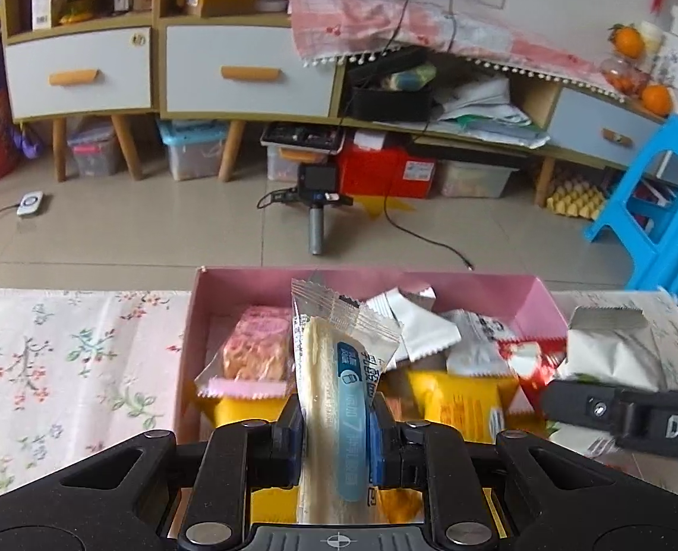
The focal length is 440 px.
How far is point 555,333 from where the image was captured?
292 millimetres

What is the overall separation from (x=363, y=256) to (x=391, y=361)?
0.681 meters

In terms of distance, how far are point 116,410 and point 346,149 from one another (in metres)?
0.888

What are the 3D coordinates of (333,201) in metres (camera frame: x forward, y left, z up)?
(0.870, 0.011, 0.147)

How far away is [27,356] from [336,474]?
255 mm

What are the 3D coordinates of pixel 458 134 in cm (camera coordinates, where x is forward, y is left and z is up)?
(99.4, -28.3, 33.9)

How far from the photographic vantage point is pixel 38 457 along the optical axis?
0.665 feet

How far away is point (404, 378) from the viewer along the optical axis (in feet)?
0.817

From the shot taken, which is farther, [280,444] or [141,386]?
[141,386]

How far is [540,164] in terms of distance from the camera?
3.776 ft

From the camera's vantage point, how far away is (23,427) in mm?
213

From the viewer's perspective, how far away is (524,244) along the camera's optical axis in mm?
1051

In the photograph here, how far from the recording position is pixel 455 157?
41.73 inches

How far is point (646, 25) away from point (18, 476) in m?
1.694

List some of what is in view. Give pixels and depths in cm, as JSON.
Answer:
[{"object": "red wrapper", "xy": [530, 362], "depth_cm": 24.1}, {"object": "blue label", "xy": [351, 427], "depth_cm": 12.5}, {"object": "pink box", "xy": [542, 302], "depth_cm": 31.3}, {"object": "pink-wrapped nutty bar", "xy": [258, 349], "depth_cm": 22.4}, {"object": "flowered cloth", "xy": [13, 362], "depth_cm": 24.5}]

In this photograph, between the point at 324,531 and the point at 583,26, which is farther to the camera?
the point at 583,26

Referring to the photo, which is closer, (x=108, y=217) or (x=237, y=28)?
(x=237, y=28)

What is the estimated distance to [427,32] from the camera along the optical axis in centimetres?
85.0
